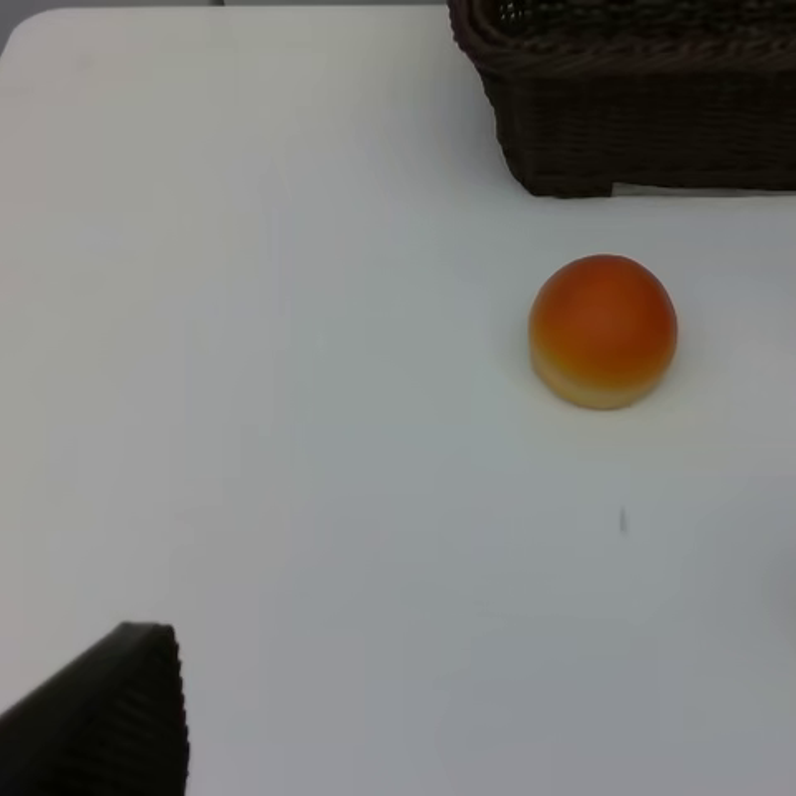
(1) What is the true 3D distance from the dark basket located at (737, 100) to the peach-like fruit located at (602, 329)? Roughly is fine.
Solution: 5 in
